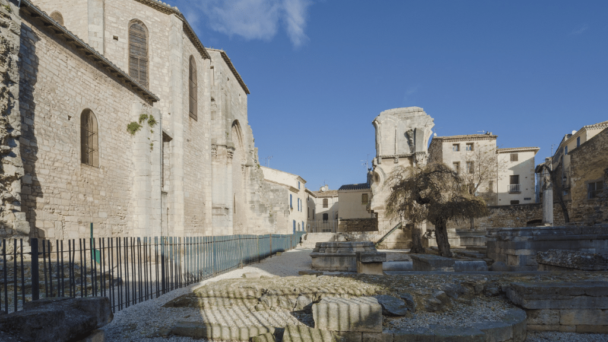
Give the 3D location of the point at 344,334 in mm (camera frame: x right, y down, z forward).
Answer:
(535, 2150, 4449)

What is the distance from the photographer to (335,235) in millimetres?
22766

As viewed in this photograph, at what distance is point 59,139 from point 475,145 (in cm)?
3581

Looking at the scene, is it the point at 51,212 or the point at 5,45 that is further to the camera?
the point at 51,212

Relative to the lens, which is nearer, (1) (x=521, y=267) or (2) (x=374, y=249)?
(1) (x=521, y=267)

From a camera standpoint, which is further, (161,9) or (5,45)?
(161,9)

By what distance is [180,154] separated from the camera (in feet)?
51.7

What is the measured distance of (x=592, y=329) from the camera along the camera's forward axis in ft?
17.0

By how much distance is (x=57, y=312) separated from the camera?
3234 mm

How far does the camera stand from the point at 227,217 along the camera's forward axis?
19422 millimetres

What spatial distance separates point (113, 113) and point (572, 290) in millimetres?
13299

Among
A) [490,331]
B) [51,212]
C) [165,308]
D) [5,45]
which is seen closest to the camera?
[490,331]

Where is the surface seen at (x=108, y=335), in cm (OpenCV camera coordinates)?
(-262, 220, 454)

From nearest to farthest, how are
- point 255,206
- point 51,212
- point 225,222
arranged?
1. point 51,212
2. point 225,222
3. point 255,206

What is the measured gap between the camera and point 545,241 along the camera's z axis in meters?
9.45

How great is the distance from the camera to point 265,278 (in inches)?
301

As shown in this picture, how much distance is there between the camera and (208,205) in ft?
62.6

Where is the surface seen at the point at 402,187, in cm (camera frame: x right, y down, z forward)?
(399, 66, 1374)

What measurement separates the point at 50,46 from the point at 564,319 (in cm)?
1304

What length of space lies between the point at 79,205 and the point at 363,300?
29.9ft

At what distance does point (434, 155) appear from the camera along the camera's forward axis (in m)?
38.2

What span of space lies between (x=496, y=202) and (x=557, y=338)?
35.0m

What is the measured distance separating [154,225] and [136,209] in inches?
32.9
